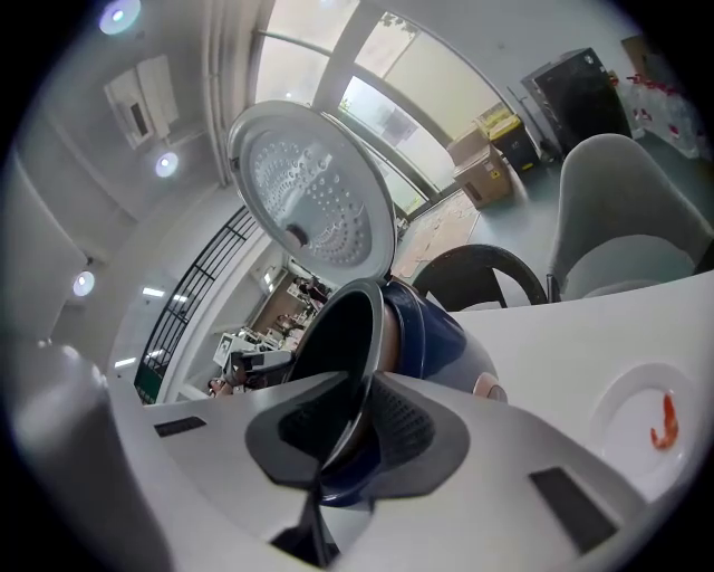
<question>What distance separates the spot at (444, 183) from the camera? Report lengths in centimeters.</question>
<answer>280.7 centimeters</answer>
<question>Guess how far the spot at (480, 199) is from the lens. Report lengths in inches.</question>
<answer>67.5 inches</answer>
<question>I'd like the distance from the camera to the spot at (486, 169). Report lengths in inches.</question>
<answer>54.0 inches</answer>
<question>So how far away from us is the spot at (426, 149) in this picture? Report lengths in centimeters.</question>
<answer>240.9 centimeters</answer>
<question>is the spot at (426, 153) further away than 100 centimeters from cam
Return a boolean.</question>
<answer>true</answer>
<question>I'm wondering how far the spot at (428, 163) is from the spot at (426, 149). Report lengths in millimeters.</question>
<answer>283 millimeters</answer>
